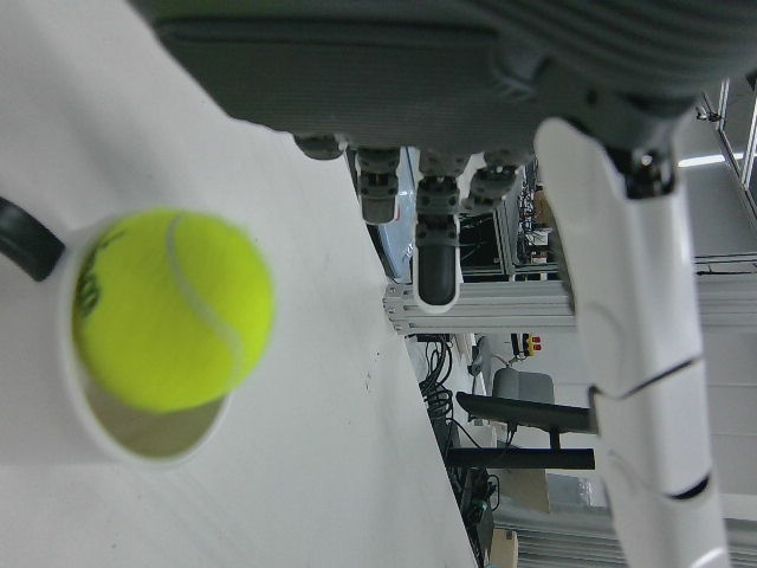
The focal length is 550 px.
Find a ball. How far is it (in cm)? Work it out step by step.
Pixel: (167, 311)
Endpoints: (73, 311), (272, 311)
Apparent span = 272 - 73 = 199 px
Real span: about 6.1 cm
Depth = focal length * real span / apparent span = 550 * 6.1 / 199 = 16.9 cm
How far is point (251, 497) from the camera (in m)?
0.411
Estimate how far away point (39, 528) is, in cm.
25.1
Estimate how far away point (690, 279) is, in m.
0.084
